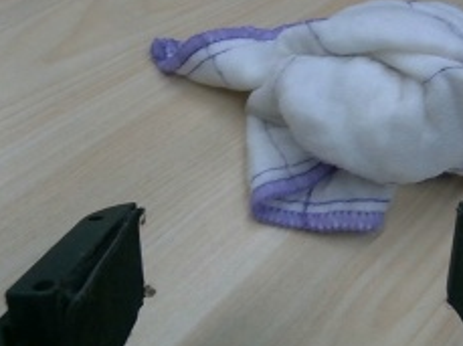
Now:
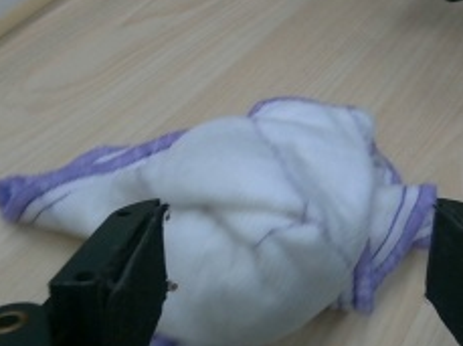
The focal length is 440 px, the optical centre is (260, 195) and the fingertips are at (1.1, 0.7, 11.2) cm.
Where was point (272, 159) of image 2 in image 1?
[439, 21]
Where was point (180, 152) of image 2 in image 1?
[347, 15]
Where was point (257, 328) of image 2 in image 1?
[410, 161]
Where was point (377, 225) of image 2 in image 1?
out of view
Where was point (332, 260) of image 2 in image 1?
out of view
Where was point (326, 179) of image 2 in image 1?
out of view
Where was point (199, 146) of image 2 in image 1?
[366, 10]
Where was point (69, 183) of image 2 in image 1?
[230, 40]
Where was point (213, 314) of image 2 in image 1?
[376, 140]
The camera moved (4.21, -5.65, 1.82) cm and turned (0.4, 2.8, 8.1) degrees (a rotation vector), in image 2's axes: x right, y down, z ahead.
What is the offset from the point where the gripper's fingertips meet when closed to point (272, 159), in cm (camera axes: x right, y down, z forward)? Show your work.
Match in image 1: (439, 21)
Lens distortion: small
With the camera's turn undone = (439, 21) rotated by (-0.4, -2.8, -8.1) degrees = (389, 6)
Parallax in y = 6 − 159 = -153 px
Pixels from centre = 6 − 195 = -189 px
Depth = (focal length × move down − pixels from centre × move ahead) ÷ parallax = (440 × (-5.65) − (-189) × 1.82) ÷ (-153) = (-2486 − (-343.98)) ÷ (-153) = -2142.02 ÷ (-153) = 14.0 cm
Right of the camera = (x − centre x) × depth ÷ focal length = (272 − 260) × 14.0 ÷ 440 = 0.4 cm
Down from the camera = (y − centre y) × depth ÷ focal length = (159 − 195) × 14.0 ÷ 440 = -1.1 cm
Offset = (right, down, depth) − fingertips = (0.4, -1.1, 14.0) − (1.1, 0.7, 11.2) = (-0.7, -1.8, 2.8) cm
If I closed now, would that point be between the fingertips? no
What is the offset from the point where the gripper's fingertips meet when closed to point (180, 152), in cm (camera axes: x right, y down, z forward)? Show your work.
Match in image 1: (347, 15)
Lens distortion: small
With the camera's turn undone = (347, 15) rotated by (-0.4, -2.8, -8.1) degrees = (299, 11)
Parallax in y = 11 − 152 = -141 px
Pixels from centre = 11 − 195 = -184 px
Depth = (focal length × move down − pixels from centre × move ahead) ÷ parallax = (440 × (-5.65) − (-184) × 1.82) ÷ (-141) = (-2486 − (-334.88)) ÷ (-141) = -2151.12 ÷ (-141) = 15.3 cm
Right of the camera = (x − centre x) × depth ÷ focal length = (180 − 260) × 15.3 ÷ 440 = -2.8 cm
Down from the camera = (y − centre y) × depth ÷ focal length = (152 − 195) × 15.3 ÷ 440 = -1.5 cm
Offset = (right, down, depth) − fingertips = (-2.8, -1.5, 15.3) − (1.1, 0.7, 11.2) = (-3.9, -2.2, 4.1) cm
If I closed now, would that point be between the fingertips? no
